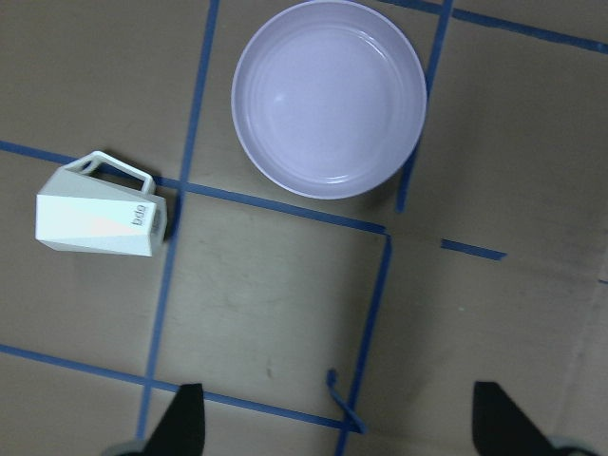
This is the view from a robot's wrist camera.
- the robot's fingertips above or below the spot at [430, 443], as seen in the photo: Above.
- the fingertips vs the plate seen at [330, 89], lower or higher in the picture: Lower.
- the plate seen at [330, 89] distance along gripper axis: 0.33 m.
